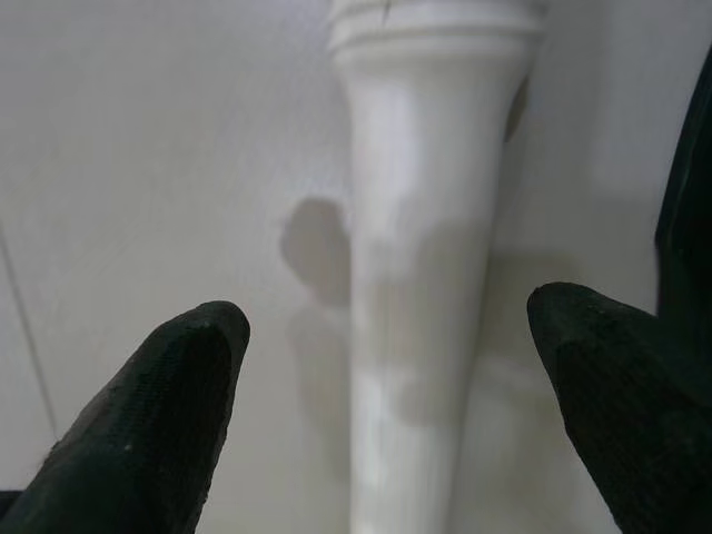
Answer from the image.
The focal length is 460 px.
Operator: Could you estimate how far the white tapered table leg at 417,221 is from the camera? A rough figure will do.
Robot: 11 centimeters.
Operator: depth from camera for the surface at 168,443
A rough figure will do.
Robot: 6 centimeters.
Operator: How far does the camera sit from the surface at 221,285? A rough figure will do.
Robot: 16 centimeters.
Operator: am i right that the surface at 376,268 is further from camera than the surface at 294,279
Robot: Nope.
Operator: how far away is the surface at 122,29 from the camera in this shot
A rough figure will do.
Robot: 13 centimeters.
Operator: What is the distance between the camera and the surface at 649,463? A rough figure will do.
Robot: 6 centimeters.
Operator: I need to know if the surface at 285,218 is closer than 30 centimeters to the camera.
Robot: Yep.
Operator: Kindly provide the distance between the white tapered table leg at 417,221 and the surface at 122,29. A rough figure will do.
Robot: 10 centimeters.
